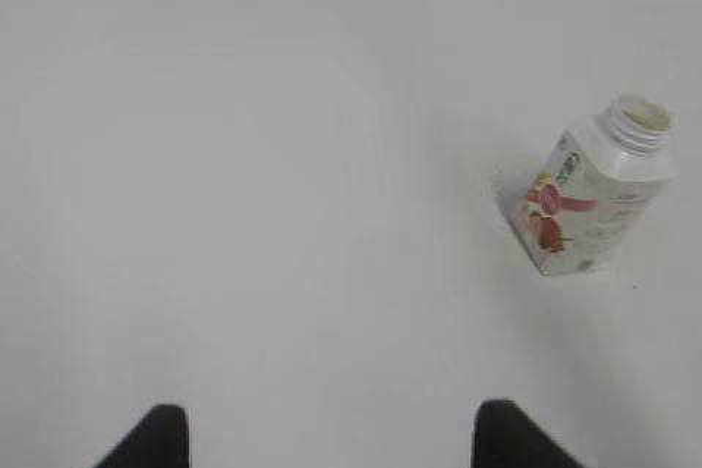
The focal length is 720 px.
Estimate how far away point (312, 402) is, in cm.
34.2
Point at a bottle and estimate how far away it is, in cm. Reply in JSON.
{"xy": [607, 167], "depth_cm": 35.7}
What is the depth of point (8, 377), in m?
0.328
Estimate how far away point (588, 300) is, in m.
0.407
